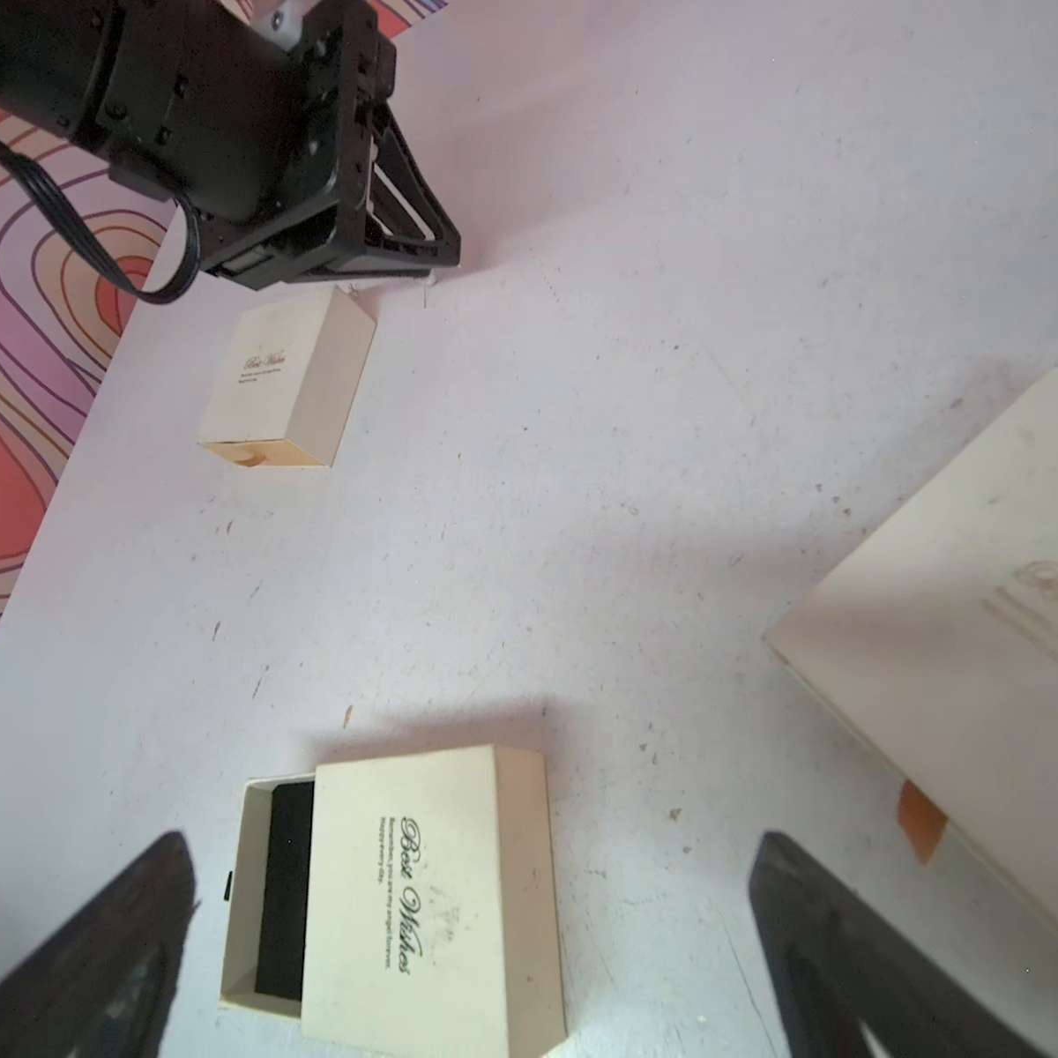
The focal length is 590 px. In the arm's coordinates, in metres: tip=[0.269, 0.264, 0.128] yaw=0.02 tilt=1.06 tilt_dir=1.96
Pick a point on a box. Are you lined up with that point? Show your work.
Box: pixel (396, 853)
Going straight down, the gripper lands at: (675, 867)
Gap right in the picture ≈ -0.086 m
Gap up in the picture ≈ 0.003 m
Picture right, in the arm's axes = (cos(yaw), sin(yaw)) = (cos(0.02), sin(0.02)) = (1.000, 0.020)
Picture up, in the arm's axes = (-sin(yaw), cos(yaw)) = (-0.020, 1.000)
Move = gap right × picture right + gap up × picture up = -0.086 × (1.000, 0.020) + 0.003 × (-0.020, 1.000) = (-0.086, 0.001) m
Goal = tip + move = (0.269, 0.264) + (-0.086, 0.001) = (0.183, 0.265) m
Length of the move = √((-0.086)² + 0.001²) = 0.086 m
Lined up (within 0.02 m)? 0.086 ≥ 0.02, so no
